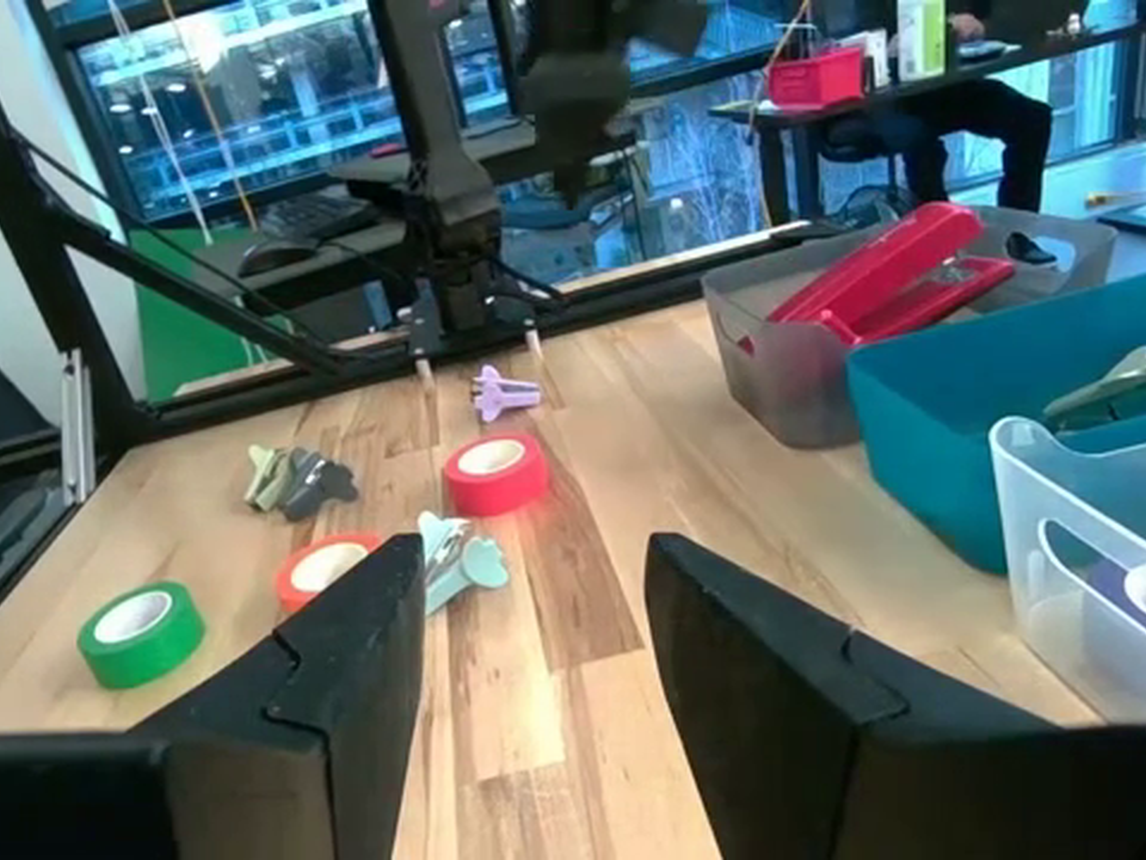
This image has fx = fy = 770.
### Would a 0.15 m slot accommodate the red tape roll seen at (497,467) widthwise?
yes

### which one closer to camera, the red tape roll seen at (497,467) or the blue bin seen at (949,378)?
Pretty sure it's the blue bin.

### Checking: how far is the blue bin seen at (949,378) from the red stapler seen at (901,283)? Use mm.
I get 101 mm.

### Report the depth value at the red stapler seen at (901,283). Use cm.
47.7 cm.

